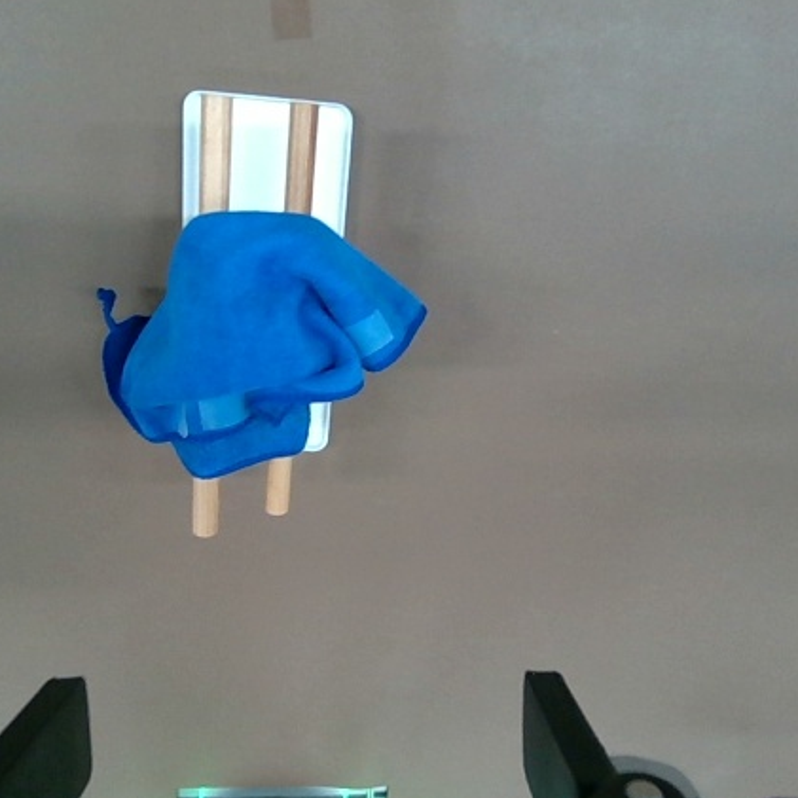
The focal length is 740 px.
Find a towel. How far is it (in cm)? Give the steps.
Pixel: (272, 321)
Endpoints: (173, 254), (312, 401)
Size in the image = √((312 - 173)² + (401 - 254)²) = 202 px
Real size ≈ 10.1 cm
Depth = focal length × real size / size in the image = 740 × 10.1 / 202 = 37.0 cm
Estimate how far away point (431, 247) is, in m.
0.51
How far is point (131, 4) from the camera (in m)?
0.44
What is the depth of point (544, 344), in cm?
53.7
